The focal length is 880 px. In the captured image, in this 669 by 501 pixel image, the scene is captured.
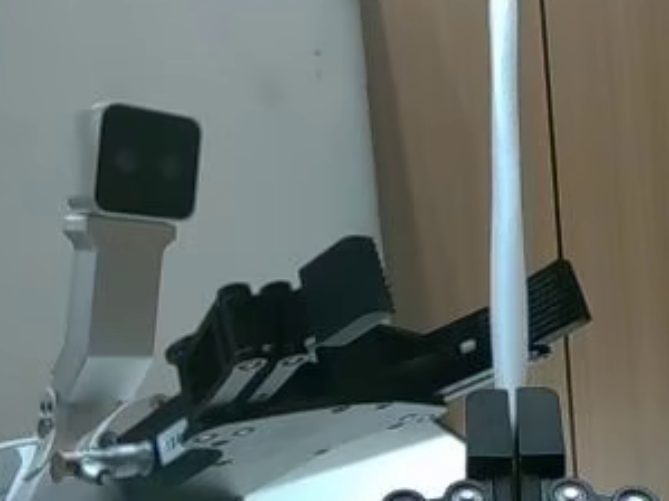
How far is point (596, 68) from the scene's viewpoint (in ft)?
1.805

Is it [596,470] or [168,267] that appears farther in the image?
[168,267]

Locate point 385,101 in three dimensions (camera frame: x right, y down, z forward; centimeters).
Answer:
(5.5, -15.6, 91.8)

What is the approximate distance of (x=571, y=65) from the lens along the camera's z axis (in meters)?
0.575

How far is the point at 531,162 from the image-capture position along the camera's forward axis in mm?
650

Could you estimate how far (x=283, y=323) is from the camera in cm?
19.5

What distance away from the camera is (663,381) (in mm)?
534

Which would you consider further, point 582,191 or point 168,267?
point 168,267

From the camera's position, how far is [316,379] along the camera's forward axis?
0.769 ft

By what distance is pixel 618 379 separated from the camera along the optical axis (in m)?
0.581

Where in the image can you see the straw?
(506, 175)

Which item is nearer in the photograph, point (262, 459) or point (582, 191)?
point (262, 459)

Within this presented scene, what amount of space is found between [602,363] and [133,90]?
0.532 metres

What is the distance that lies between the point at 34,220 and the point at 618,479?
584 mm

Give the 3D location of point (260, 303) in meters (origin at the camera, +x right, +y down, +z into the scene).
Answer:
(-0.015, 0.011, 0.194)

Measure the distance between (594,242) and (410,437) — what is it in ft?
1.192

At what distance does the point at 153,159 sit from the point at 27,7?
1.901ft

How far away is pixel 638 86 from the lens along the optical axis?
51.0 centimetres
